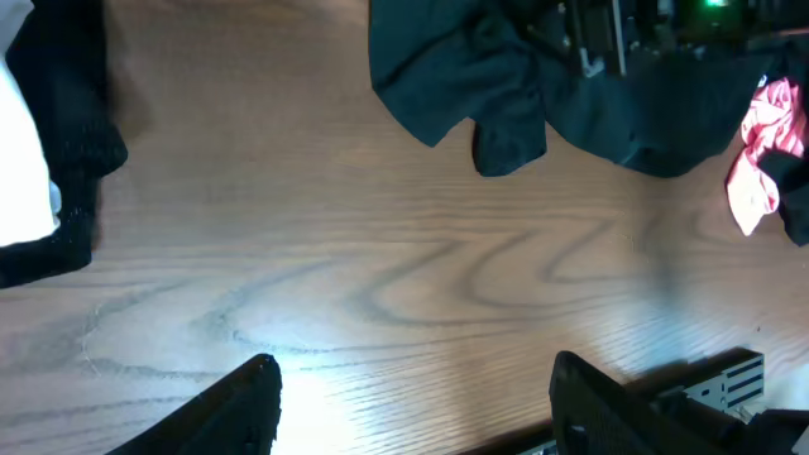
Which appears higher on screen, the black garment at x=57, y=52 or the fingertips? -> the black garment at x=57, y=52
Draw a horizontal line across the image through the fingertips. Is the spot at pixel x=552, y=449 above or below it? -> below
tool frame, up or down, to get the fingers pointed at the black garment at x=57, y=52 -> up
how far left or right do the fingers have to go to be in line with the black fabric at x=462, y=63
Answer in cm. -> 4.6 to the right
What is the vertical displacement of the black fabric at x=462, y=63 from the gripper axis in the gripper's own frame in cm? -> 4.5 up
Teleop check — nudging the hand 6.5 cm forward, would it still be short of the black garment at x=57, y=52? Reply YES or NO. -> YES
